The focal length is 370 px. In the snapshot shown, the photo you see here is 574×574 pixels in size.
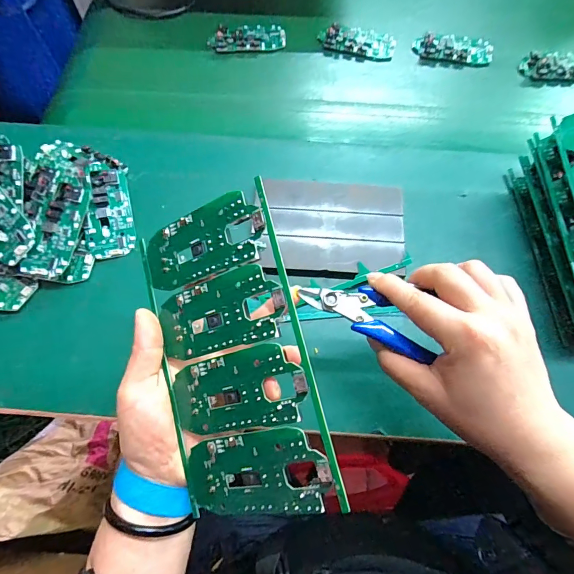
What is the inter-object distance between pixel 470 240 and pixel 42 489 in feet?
1.99

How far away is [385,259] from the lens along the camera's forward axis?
0.35 meters

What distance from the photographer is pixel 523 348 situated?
212mm

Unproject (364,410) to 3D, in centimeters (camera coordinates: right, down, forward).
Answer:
(6.6, 10.5, 31.4)

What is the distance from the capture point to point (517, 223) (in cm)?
37.5

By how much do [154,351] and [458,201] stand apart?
327 mm

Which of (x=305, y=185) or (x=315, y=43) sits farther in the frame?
(x=315, y=43)

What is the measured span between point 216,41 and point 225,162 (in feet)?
0.60

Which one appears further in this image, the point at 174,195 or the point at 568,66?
the point at 568,66

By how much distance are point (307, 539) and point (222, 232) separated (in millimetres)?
331

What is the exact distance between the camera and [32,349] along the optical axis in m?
0.32

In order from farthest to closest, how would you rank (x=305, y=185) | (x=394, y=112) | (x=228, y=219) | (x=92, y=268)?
(x=394, y=112) > (x=305, y=185) > (x=92, y=268) > (x=228, y=219)

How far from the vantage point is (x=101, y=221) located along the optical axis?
0.36 meters

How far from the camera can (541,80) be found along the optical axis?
1.461 feet

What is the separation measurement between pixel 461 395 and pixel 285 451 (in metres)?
0.11

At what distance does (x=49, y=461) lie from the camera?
1.552 feet

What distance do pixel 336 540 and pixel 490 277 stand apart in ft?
0.99

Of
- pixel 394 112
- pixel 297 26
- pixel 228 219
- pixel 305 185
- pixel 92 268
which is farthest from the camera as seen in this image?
pixel 297 26

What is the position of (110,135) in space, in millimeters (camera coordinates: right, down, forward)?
(-202, -174, 422)

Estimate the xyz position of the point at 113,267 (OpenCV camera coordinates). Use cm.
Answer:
(-16.7, -1.9, 35.4)

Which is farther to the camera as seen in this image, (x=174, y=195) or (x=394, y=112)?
(x=394, y=112)

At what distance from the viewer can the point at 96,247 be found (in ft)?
1.15

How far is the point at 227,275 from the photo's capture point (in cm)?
23.0
